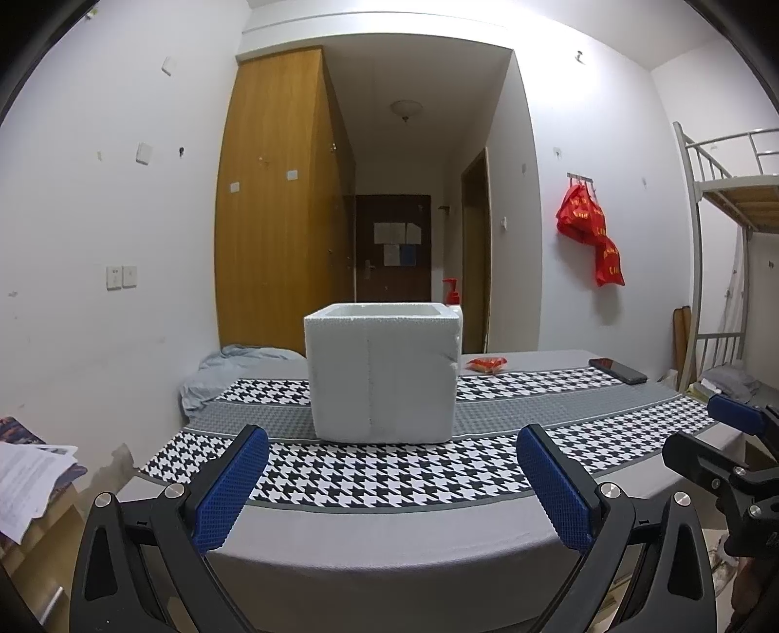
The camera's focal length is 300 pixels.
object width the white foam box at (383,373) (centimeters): 17.8
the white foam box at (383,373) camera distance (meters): 0.343
